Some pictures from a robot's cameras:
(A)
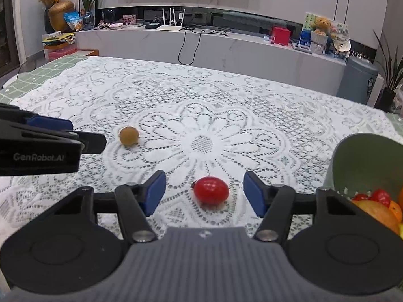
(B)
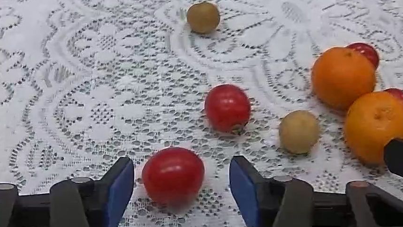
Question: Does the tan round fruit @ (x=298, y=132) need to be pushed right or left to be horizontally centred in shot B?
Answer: Left.

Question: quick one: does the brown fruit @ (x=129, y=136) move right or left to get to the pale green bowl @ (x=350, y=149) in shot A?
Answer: Right.

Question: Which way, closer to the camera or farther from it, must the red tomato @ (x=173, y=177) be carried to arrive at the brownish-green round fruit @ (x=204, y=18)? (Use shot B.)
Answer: Farther.

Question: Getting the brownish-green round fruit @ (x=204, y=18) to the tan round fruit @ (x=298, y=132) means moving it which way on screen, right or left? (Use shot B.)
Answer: Right.

